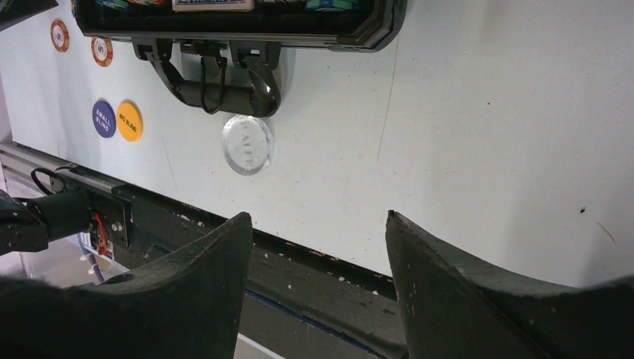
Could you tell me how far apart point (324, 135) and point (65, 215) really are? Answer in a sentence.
The estimated distance from point (65, 215) to point (324, 135) is 38.9cm.

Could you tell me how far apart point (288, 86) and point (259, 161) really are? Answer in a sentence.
The estimated distance from point (259, 161) to point (288, 86) is 7.4cm.

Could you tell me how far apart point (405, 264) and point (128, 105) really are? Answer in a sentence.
The estimated distance from point (128, 105) to point (405, 264) is 39.6cm.

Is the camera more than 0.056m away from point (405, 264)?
Yes

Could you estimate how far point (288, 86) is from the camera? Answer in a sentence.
From the viewpoint of this photo, point (288, 86) is 27.3cm away.

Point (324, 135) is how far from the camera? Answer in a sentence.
The distance between the lens and point (324, 135) is 26.8cm.

